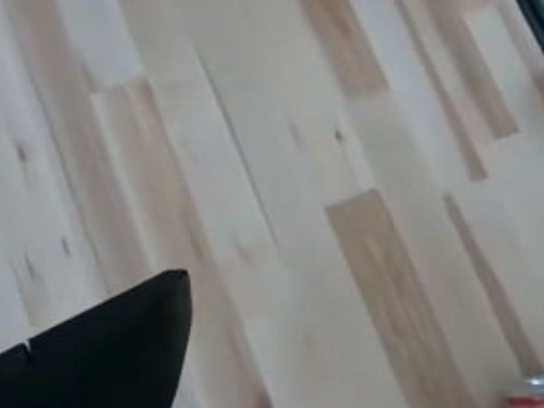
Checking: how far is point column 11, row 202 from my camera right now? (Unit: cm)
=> Roughly 44.1 centimetres.
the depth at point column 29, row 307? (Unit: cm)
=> Estimated at 42.3 centimetres.
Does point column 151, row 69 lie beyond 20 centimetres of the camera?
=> yes
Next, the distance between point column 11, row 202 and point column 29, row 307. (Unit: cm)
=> Just about 7.7 centimetres.
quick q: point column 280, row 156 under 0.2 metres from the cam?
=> no
